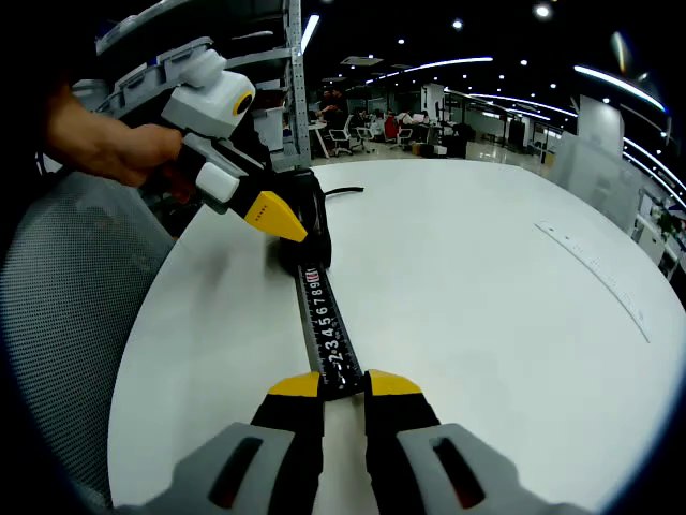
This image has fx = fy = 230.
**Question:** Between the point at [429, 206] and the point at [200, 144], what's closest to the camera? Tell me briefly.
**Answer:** Should be the point at [200, 144].

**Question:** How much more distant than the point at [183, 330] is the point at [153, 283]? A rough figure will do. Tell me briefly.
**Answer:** Approximately 51 mm.

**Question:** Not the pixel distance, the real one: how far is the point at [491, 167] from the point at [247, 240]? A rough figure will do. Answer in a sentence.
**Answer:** My estimate is 772 mm.

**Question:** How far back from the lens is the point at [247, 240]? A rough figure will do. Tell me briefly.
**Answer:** Close to 269 mm.

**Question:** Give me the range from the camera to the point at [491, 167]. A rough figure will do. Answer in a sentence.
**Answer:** I'd say 613 mm.

